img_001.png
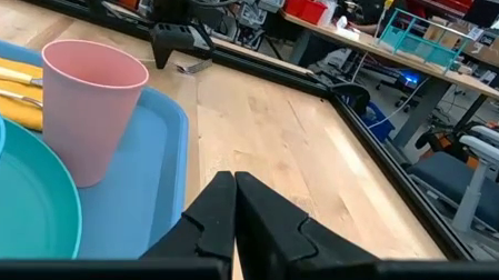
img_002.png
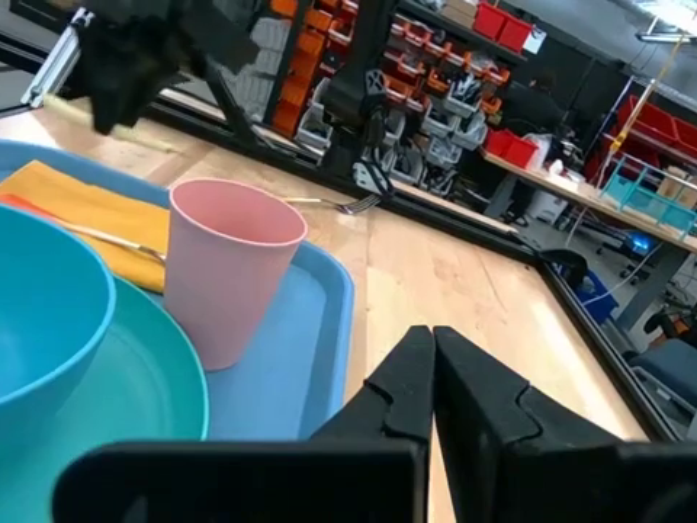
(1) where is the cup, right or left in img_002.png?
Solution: left
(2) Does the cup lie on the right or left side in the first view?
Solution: left
